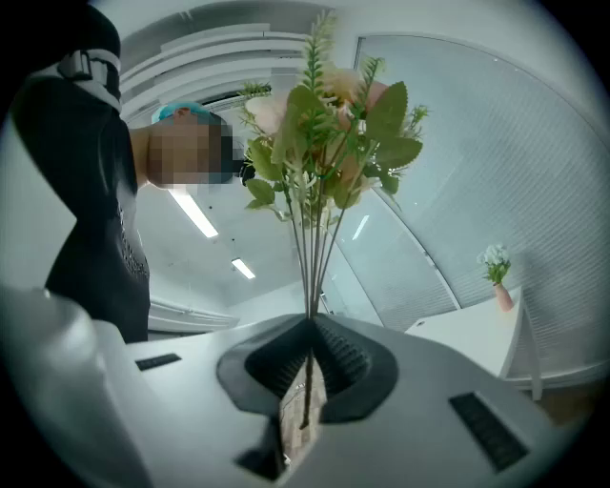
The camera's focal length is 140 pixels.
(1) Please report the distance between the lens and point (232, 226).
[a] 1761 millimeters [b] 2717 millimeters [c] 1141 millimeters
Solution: b
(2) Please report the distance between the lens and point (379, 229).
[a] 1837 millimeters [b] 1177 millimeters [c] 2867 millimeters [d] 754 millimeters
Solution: b
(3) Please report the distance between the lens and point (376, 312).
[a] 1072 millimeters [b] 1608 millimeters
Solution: b
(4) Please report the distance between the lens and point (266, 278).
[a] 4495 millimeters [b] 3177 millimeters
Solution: a
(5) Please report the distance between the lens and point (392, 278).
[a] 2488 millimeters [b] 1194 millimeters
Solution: b
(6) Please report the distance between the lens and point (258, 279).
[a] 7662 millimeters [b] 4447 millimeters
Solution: b
